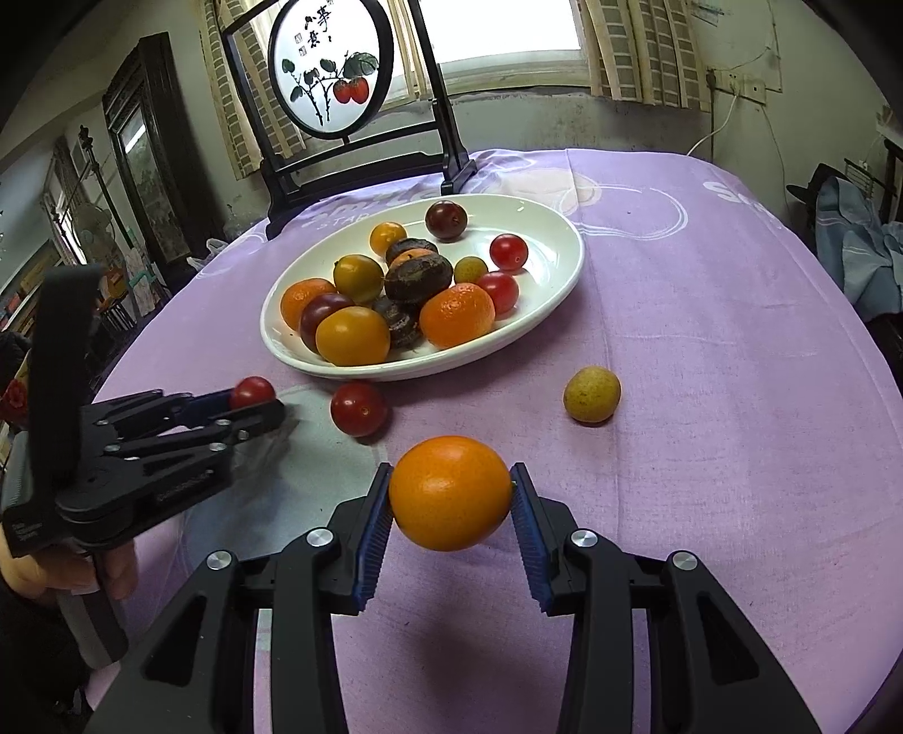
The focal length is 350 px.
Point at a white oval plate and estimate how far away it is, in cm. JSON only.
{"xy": [490, 212], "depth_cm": 30.7}
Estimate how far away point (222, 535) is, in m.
0.157
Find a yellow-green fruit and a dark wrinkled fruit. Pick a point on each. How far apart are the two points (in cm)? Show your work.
Yellow-green fruit: pixel (594, 390), depth ≈ 15.1 cm
Dark wrinkled fruit: pixel (424, 276), depth ≈ 18.6 cm
Gap in the image plane ≈ 10.2 cm
Depth gap = 18.6 - 15.1 = 3.5 cm
Distance = √(gap in the image plane² + depth gap²) = √(10.2² + 3.5²) = 10.8 cm
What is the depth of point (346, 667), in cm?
10.4
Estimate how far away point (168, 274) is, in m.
1.364
